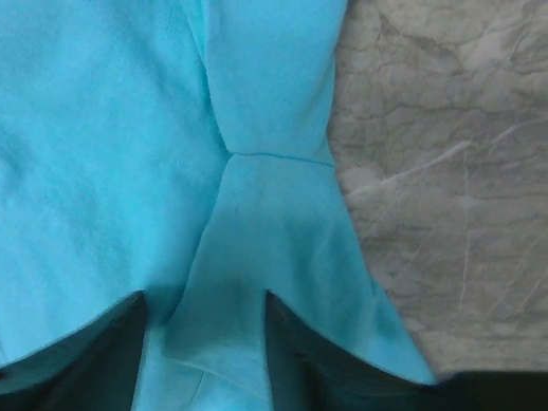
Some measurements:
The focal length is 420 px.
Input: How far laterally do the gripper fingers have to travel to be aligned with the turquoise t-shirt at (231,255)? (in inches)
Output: right 0.4
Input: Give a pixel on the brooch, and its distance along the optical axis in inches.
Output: Brooch not visible
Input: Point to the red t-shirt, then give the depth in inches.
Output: Red t-shirt not found
